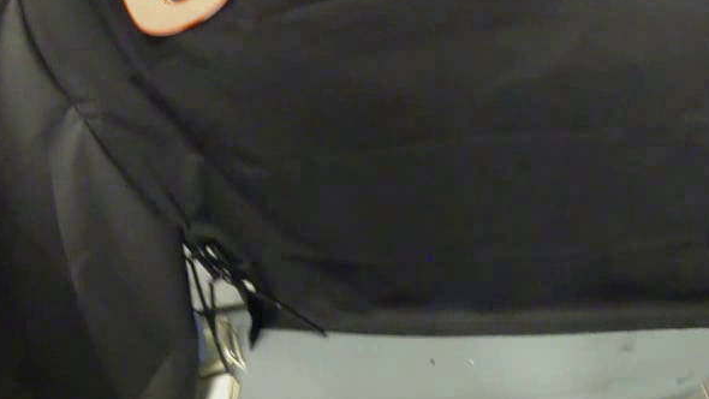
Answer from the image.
Which one is more distant from the lens: the spot at pixel (534, 317) or the spot at pixel (686, 209)?
spot at pixel (534, 317)
Which one is more distant from the lens: the spot at pixel (286, 358) or the spot at pixel (532, 186)?
spot at pixel (286, 358)
Work out how far the spot at pixel (697, 326) is from the camera's viewpoint. Report lengths in mm.
853
Where along the depth axis is the spot at pixel (319, 371), counting from the camera, in mm?
1066
Report the depth value at the spot at pixel (665, 315). Report lengths in mm.
874
So how far is the spot at pixel (286, 358) from the spot at pixel (665, 315), in mm?
1271
What is the distance between the spot at pixel (534, 317) and the spot at pixel (319, 371), measured point to point, in mm?
688
